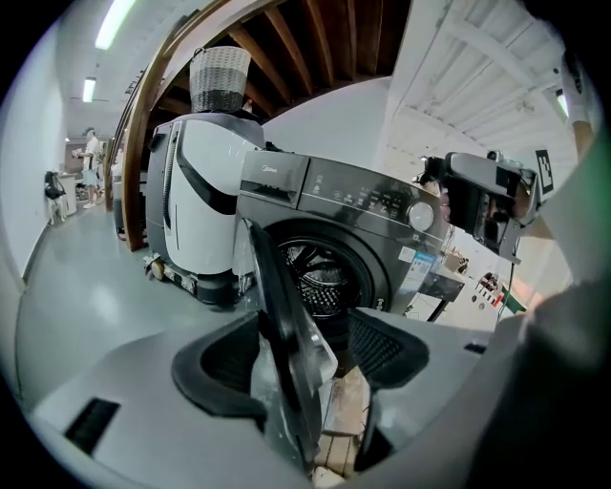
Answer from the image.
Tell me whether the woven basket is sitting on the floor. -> No, the basket is resting on top of the white and grey machine.
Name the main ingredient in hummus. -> Chickpeas
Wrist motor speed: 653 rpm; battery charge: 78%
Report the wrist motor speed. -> The wrist motor speed is 653 rpm.
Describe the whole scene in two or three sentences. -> A dark grey front-loading washing machine stands with its door open in front of the gripper. To its left is a large white and grey machine with a woven basket on top, beneath the underside of a wooden staircase. A long room with a pale floor and ceiling lights stretches away on the left, where a person stands in the background.
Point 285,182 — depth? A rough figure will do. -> 35 cm
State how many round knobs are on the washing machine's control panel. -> One knob
